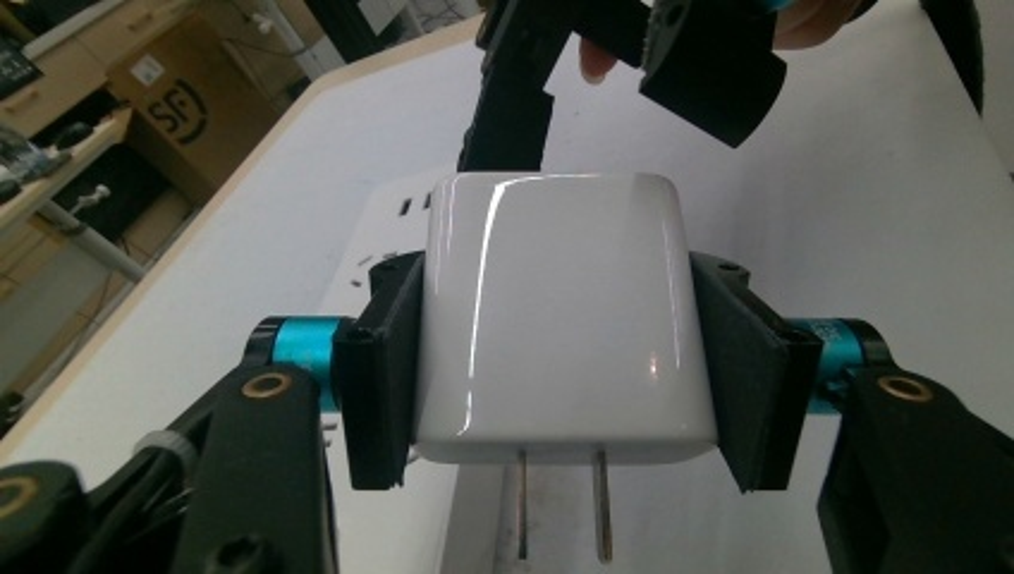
> To grasp the glossy white two-prong charger block, what opening width is needed? Tell me briefly.
Somewhere near 4.9 cm.
